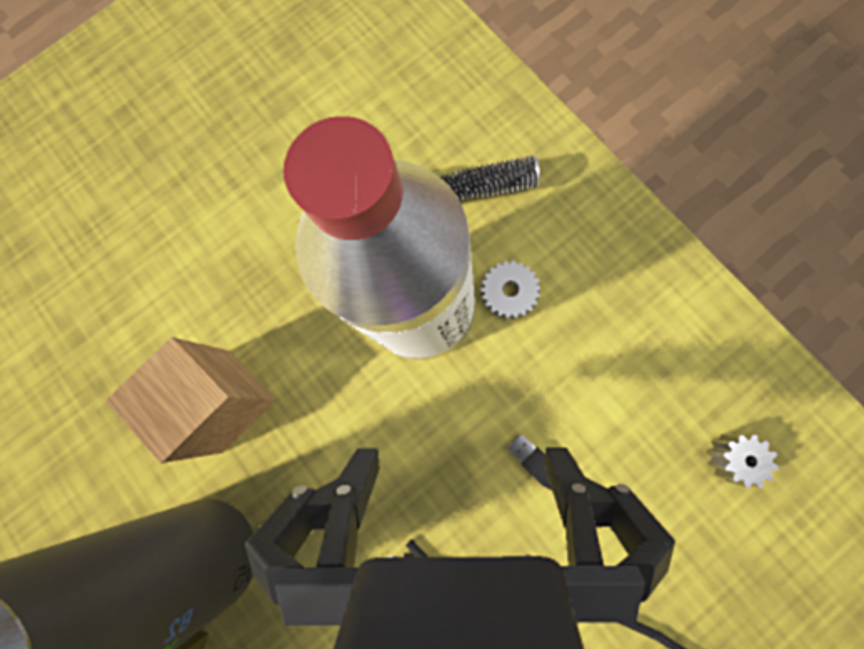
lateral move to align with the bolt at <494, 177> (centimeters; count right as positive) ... 2.0
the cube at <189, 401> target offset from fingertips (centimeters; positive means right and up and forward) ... (-14.1, 0.7, 4.1)
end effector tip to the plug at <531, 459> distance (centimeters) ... 7.5
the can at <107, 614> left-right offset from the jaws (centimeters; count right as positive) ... -12.8
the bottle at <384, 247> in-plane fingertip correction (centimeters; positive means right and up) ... (-2.4, 8.7)
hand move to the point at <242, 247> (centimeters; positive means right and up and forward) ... (-14.9, 7.7, 13.1)
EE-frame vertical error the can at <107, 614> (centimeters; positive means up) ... -3.9
